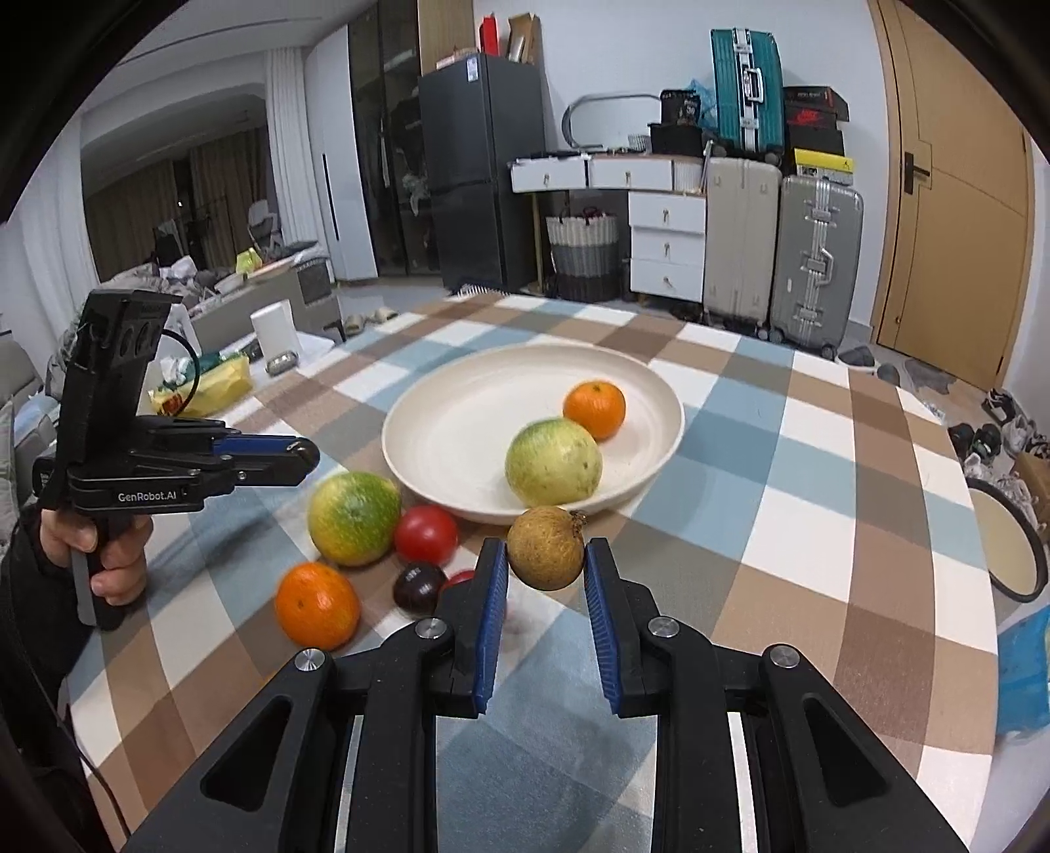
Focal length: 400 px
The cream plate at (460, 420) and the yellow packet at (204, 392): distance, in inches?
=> 23.5 in
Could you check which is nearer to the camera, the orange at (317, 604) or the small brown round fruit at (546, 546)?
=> the small brown round fruit
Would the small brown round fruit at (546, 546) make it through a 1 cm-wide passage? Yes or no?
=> no
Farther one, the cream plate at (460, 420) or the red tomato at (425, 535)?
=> the cream plate
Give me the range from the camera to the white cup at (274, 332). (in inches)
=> 26.1 in
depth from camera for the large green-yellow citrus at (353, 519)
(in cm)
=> 17.4 cm
